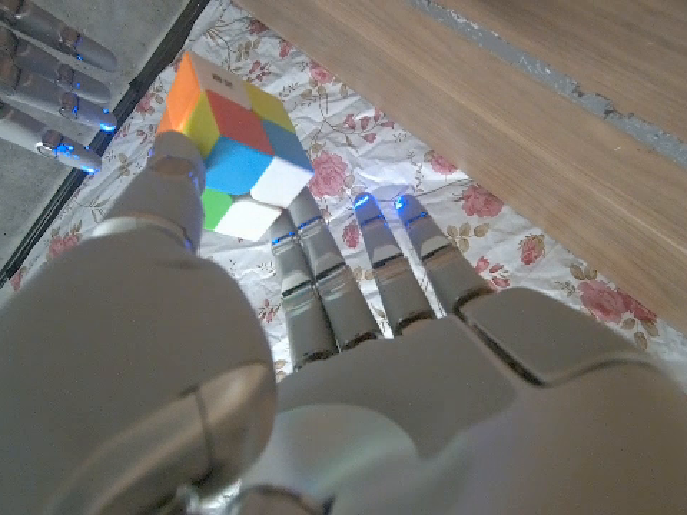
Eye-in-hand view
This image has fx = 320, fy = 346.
Prompt: In this picture, how far from the camera is the wooden table at (x=650, y=87), in cm? A rough figure will do. Answer in JSON.
Response: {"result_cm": 19}

Prompt: In this picture, how far from the camera is the surface at (x=505, y=116), in cm? A rough figure will do. Answer in JSON.
Response: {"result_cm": 32}

Prompt: In this picture, how far from the camera is the surface at (x=60, y=248), in cm? A rough figure will do. Answer in JSON.
Response: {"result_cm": 79}

Prompt: In this picture, how far from the camera is the surface at (x=568, y=90), in cm? A rough figure will do. Answer in JSON.
Response: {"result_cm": 23}

Prompt: In this picture, how far from the camera is the surface at (x=392, y=165), in cm? A rough figure will do. Answer in JSON.
Response: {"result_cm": 55}

